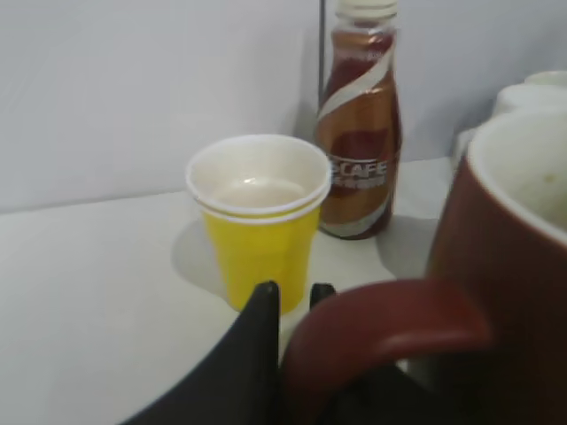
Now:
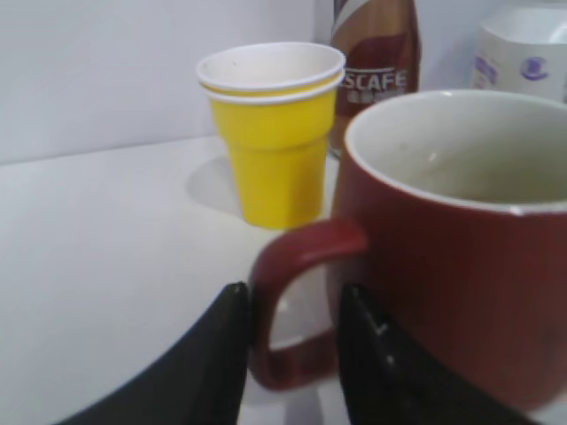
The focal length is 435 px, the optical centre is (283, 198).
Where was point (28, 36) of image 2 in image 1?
[14, 100]
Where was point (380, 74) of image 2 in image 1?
[363, 164]
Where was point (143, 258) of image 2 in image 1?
[130, 347]
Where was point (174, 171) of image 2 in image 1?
[159, 236]
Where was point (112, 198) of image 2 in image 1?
[98, 269]
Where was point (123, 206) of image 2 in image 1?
[109, 280]
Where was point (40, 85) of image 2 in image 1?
[24, 145]
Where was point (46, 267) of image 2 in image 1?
[34, 355]
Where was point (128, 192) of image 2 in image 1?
[114, 261]
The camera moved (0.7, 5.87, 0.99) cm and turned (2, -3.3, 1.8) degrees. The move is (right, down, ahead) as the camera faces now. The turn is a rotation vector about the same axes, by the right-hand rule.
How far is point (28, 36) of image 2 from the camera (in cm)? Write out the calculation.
In image 1: (14, 100)
Lens distortion: small
Corrected for the turn = (14, 100) rotated by (-2, 3.3, -1.8) degrees = (47, 127)
Parallax in y = 127 - 36 = 91 px
Pixels from centre = 127 - 198 = -71 px
Depth = (focal length * move down - pixels from centre * move ahead) / parallax = (435 * 5.87 - (-71) * 0.99) / 91 = (2553.45 - (-70.29)) / 91 = 2623.74 / 91 = 28.8 cm
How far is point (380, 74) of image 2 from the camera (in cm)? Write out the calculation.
In image 1: (363, 164)
Lens distortion: small
Corrected for the turn = (363, 164) rotated by (-2, 3.3, -1.8) degrees = (388, 176)
Parallax in y = 176 - 74 = 102 px
Pixels from centre = 176 - 198 = -22 px
Depth = (focal length * move down - pixels from centre * move ahead) / parallax = (435 * 5.87 - (-22) * 0.99) / 102 = (2553.45 - (-21.78)) / 102 = 2575.23 / 102 = 25.2 cm
